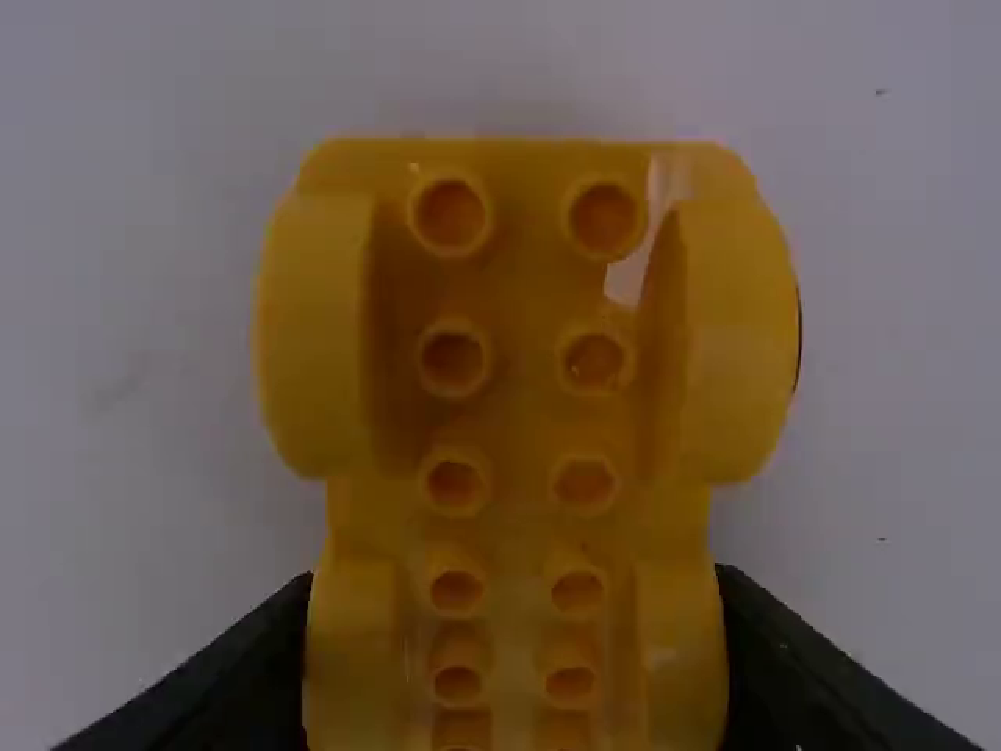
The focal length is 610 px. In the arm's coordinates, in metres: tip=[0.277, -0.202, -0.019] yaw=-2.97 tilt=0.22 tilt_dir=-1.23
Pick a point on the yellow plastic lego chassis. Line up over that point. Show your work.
Yellow plastic lego chassis: pixel (516, 296)
Going straight down, the gripper lands at: (517, 603)
Error right in the picture ≈ 0.000 m
Error up in the picture ≈ 0.050 m
Picture right, in the arm's axes = (cos(yaw), sin(yaw)) = (cos(-2.97), sin(-2.97)) = (-0.985, -0.171)
Picture up, in the arm's axes = (-sin(yaw), cos(yaw)) = (0.171, -0.985)
Move = error right × picture right + error up × picture up = 0.000 × (-0.985, -0.171) + 0.050 × (0.171, -0.985) = (0.009, -0.049) m
New position = tip + move = (0.277, -0.202) + (0.009, -0.049) = (0.286, -0.251) m
Length of the move = √(0.009² + (-0.049)²) = 0.050 m
Lined up already (within 0.02 m)? 0.050 ≥ 0.02, so no
